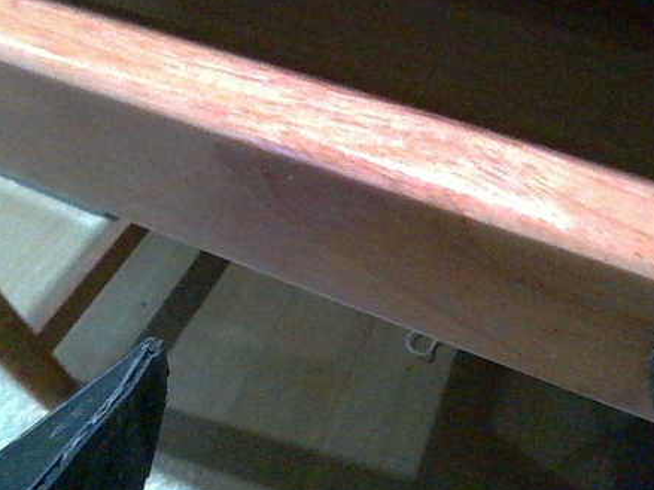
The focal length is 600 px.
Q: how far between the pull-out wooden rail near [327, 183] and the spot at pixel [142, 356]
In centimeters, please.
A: 4.2 centimeters
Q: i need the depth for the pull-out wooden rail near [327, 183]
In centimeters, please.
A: 10.5 centimeters
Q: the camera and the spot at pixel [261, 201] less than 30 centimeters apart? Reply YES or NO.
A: YES
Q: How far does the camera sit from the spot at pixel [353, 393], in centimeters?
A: 81.2 centimeters
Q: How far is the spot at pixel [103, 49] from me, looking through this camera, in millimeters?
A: 115 millimeters
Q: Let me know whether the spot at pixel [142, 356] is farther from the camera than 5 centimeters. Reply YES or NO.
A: YES
